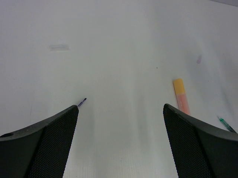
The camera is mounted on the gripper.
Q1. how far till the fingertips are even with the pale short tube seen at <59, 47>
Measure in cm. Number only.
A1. 22

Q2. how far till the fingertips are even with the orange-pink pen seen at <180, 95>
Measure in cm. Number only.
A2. 14

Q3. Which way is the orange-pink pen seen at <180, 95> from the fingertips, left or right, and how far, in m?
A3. right: 0.15

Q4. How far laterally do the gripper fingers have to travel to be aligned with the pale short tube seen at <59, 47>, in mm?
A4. left: 144

